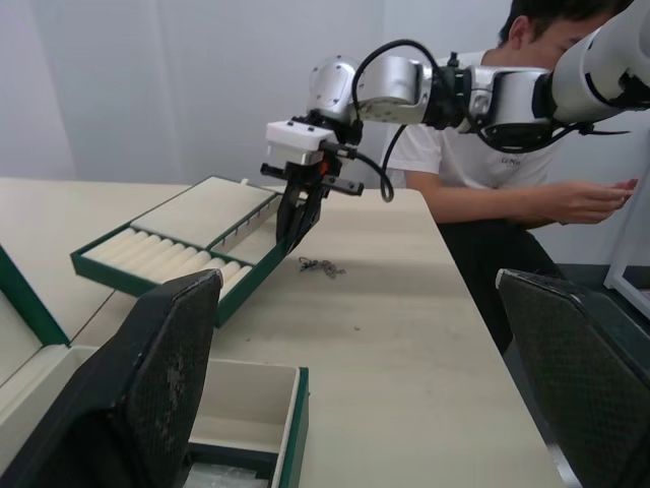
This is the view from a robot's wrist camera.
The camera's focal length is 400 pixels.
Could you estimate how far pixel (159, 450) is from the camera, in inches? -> 2.5 inches
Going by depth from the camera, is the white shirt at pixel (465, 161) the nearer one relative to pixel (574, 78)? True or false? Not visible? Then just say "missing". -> false
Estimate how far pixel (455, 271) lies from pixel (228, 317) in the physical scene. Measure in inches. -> 11.0 inches
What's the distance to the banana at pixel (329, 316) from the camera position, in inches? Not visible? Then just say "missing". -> missing
